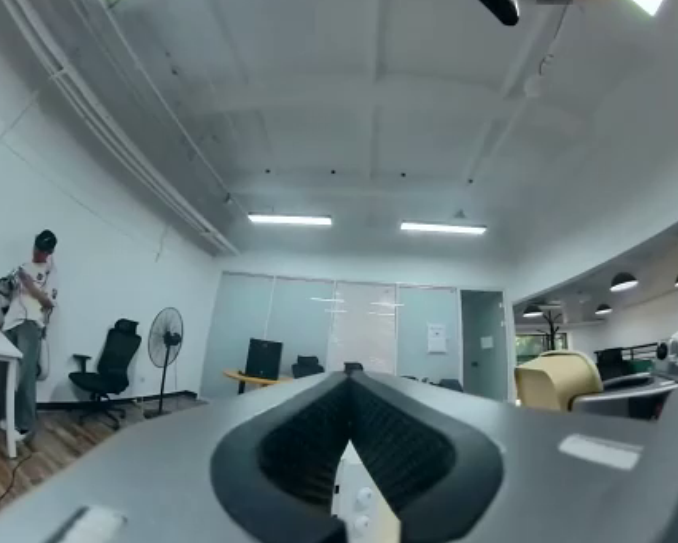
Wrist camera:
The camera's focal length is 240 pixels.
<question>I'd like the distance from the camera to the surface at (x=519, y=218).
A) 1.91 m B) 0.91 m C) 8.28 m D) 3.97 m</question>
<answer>D</answer>
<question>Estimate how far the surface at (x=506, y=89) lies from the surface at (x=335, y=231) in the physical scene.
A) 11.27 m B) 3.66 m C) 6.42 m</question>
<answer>B</answer>
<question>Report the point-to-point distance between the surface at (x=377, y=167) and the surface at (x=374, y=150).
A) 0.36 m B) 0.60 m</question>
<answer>A</answer>
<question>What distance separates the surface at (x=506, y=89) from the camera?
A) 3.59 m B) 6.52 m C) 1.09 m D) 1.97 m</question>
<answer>D</answer>
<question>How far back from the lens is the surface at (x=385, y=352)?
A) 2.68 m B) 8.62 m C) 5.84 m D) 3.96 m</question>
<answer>D</answer>
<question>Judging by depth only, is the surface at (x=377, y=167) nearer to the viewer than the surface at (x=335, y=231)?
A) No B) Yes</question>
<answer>B</answer>
